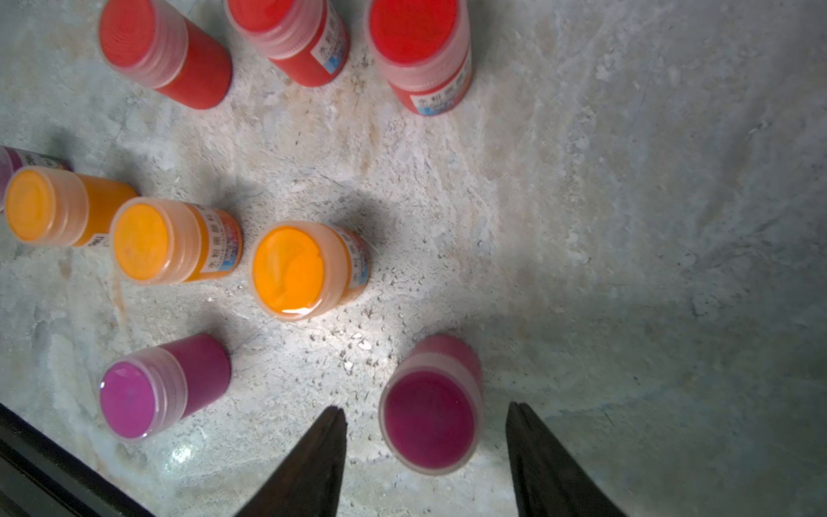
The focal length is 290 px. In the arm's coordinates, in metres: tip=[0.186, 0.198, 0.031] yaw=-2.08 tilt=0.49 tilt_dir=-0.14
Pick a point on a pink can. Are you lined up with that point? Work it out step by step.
Pink can: at (428, 420)
Where the gripper would land: (421, 420)
Gap right in the image ≈ 0.003 m
Gap up in the image ≈ 0.004 m
Image right, in the arm's axes = (cos(yaw), sin(yaw)) = (cos(-2.08), sin(-2.08)) = (-0.487, -0.873)
Image up, in the arm's axes = (-sin(yaw), cos(yaw)) = (0.873, -0.487)
Move = gap right * image right + gap up * image up = 0.003 * (-0.487, -0.873) + 0.004 * (0.873, -0.487) = (0.002, -0.005) m
Target = tip + move = (0.186, 0.198) + (0.002, -0.005) = (0.188, 0.193) m
Length of the move = sqrt(0.002^2 + (-0.005)^2) = 0.005 m
Lined up (within 0.02 m)? 0.005 < 0.02, so yes
